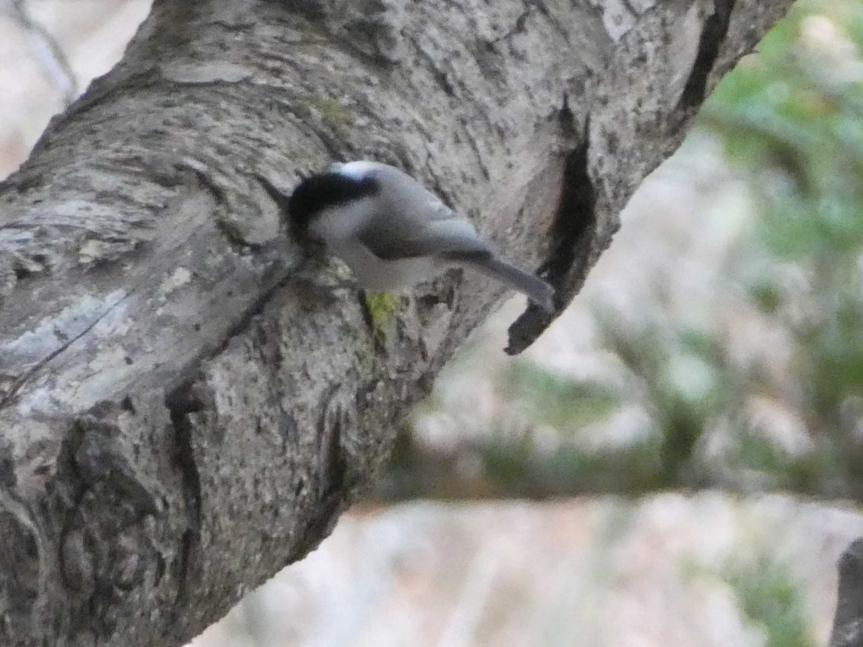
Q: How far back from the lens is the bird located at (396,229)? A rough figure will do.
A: It's 0.62m away.
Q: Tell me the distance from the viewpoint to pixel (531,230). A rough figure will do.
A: Pixel (531,230) sits about 0.70m away.
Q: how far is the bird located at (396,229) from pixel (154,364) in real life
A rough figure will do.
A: approx 0.13m
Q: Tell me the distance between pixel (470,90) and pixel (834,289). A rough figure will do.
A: About 0.33m, straight-line.
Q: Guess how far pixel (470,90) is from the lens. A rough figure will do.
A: Roughly 0.67m.
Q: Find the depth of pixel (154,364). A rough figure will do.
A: About 0.52m from the camera.
